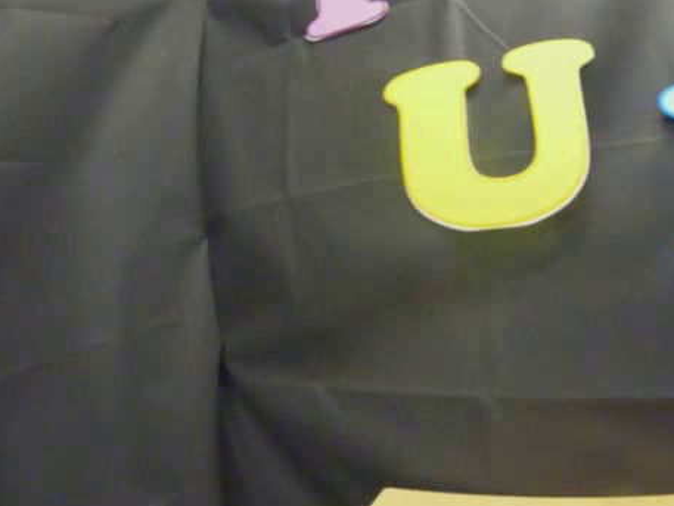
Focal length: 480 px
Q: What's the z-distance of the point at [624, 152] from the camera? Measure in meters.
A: 0.570
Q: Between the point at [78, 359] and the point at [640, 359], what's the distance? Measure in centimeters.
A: 96.7
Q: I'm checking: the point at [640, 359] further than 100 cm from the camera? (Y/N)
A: N.
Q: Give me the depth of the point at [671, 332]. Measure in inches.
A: 20.5
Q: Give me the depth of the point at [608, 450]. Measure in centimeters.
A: 56.2
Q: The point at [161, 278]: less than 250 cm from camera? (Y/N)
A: Y.
